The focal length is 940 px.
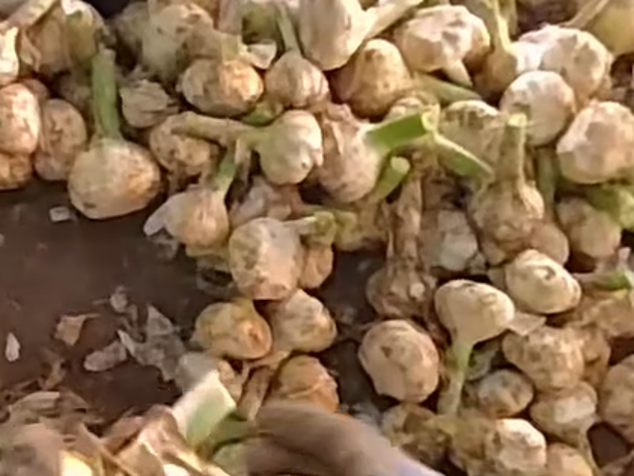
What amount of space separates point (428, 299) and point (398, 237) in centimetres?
5.1

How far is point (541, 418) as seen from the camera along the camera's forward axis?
28.94 inches

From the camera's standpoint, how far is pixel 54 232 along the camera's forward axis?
27.71 inches

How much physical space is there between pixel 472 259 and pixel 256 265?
0.588ft

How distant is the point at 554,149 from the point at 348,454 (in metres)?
0.444

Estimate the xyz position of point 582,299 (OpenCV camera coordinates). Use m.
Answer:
(0.184, 0.046, 0.735)

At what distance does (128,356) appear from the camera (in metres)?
0.699

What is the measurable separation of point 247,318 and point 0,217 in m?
0.208

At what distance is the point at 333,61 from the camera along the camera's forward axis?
2.296ft

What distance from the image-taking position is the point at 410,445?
2.272ft

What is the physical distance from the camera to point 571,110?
767 millimetres

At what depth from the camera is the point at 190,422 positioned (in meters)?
0.393

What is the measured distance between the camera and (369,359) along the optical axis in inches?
27.64

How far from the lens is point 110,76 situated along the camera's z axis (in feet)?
2.354

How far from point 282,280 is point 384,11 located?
22.4cm

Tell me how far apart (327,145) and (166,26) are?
147mm

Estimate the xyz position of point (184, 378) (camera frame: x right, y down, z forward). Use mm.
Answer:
(-98, 103, 680)

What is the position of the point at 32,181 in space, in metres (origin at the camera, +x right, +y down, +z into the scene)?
(-0.222, -0.044, 0.710)
